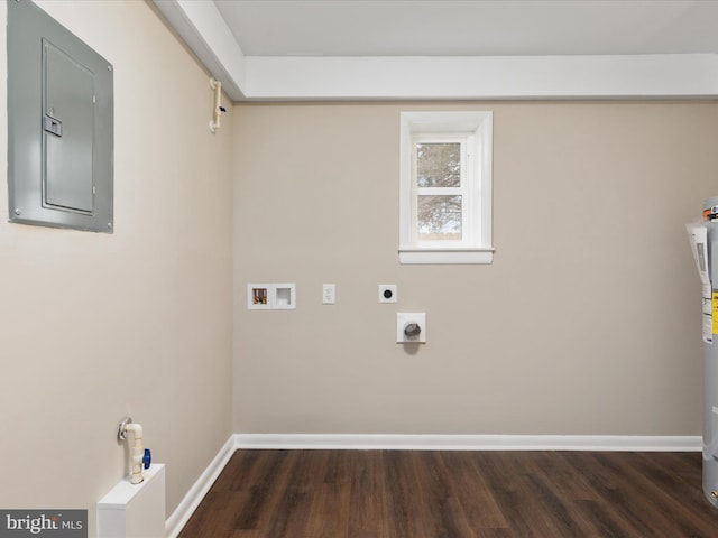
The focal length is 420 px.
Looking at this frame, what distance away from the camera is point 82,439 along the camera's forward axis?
127 cm

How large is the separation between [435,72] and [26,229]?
7.60 ft

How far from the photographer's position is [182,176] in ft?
6.50

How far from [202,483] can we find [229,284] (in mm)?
1126

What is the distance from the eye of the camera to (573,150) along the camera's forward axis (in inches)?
106

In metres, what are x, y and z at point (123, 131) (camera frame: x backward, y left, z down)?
(-1.50, 0.83, -0.49)

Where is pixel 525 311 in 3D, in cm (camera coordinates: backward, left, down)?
(-271, -106, 27)

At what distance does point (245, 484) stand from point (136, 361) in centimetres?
110

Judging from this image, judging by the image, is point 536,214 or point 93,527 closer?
point 93,527

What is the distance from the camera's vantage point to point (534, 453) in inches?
104

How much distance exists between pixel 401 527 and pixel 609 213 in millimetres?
2201

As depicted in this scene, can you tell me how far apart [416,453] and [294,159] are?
2010 millimetres

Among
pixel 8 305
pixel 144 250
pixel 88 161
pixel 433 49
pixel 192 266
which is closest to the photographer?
pixel 8 305

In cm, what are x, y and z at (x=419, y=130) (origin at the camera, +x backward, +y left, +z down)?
(-284, -40, -93)

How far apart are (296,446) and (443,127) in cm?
229

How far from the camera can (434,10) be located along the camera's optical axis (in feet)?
6.96

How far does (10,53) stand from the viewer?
996 millimetres

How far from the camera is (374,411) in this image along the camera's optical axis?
107 inches

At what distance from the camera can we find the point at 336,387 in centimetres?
273

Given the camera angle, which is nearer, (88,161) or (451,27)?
(88,161)

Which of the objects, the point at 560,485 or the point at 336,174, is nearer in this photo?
the point at 560,485

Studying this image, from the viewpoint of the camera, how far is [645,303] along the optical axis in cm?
269

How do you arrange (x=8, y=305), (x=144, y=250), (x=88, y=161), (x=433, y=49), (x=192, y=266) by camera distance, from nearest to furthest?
(x=8, y=305), (x=88, y=161), (x=144, y=250), (x=192, y=266), (x=433, y=49)
